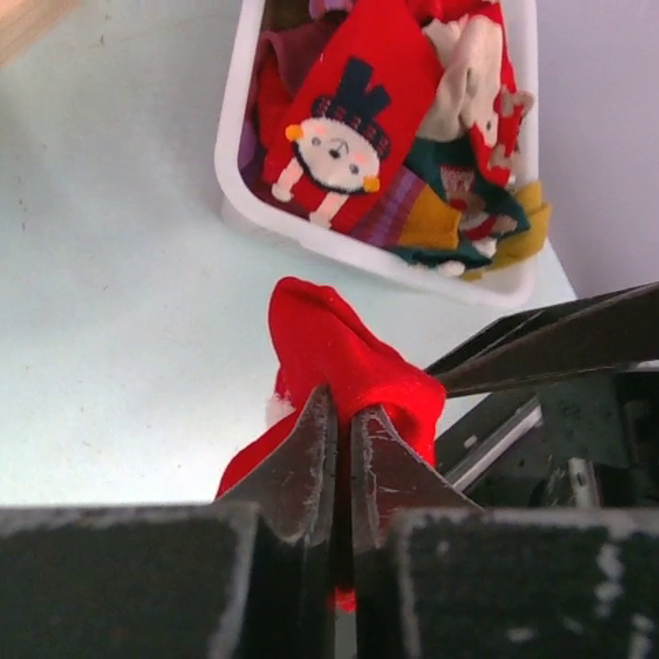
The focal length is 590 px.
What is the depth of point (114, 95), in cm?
42.2
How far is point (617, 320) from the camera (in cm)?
17.0
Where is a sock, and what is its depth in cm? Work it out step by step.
Location: (360, 106)
Edge pixels: (305, 82), (410, 145)
Apparent size = √((410 − 305)² + (145 − 82)²) = 122 px
Real size ≈ 7.9 cm
Distance = focal length × real size / apparent size = 590 × 7.9 / 122 = 38.2 cm
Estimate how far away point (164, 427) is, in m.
0.393
